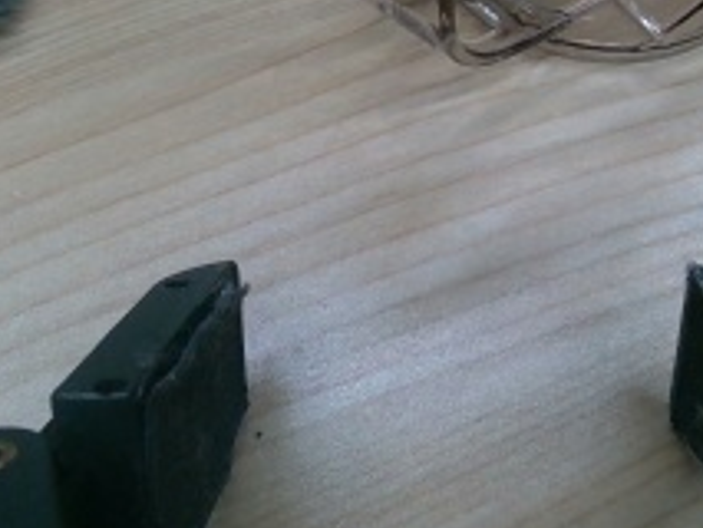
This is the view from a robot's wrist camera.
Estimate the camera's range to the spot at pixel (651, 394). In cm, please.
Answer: About 10cm.
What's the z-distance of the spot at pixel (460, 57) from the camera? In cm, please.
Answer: About 13cm.
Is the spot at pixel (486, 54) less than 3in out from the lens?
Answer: No.
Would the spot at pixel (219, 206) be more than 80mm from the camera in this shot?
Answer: Yes.
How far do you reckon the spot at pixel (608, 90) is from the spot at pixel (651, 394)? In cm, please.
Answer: About 6cm.
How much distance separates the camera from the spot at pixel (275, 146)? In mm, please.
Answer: About 132mm.
